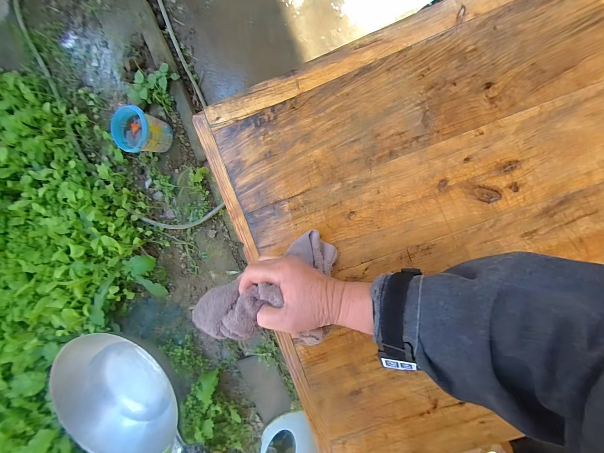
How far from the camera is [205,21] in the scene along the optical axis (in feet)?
3.211

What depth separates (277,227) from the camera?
0.403 meters

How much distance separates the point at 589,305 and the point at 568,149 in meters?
0.283

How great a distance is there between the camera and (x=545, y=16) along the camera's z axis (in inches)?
14.13

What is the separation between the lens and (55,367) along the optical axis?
0.417 m

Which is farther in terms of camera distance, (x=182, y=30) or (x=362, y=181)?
(x=182, y=30)

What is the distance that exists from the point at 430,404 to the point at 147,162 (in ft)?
3.694

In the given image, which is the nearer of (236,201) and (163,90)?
(236,201)

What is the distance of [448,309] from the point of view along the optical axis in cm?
23.4

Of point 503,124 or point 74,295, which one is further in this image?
point 74,295

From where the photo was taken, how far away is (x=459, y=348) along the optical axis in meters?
0.216

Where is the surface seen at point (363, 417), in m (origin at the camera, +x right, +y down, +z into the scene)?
(0.095, 0.294, 0.403)

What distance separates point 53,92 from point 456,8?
1324 mm

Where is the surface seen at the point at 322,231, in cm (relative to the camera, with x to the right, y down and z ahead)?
(3.1, 0.8, 39.2)

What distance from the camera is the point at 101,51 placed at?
1011mm

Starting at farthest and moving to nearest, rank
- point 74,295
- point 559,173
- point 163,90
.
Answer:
point 74,295 > point 163,90 > point 559,173

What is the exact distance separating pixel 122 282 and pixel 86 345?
26.79 inches

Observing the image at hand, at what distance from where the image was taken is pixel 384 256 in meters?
0.384

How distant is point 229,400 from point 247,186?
1.007 meters

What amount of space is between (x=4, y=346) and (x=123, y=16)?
1.401 m

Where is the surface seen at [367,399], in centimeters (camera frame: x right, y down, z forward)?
(10.0, 26.7, 40.2)

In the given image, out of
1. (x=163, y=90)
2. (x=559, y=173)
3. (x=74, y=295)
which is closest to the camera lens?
(x=559, y=173)

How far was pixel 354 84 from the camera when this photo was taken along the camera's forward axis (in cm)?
37.9
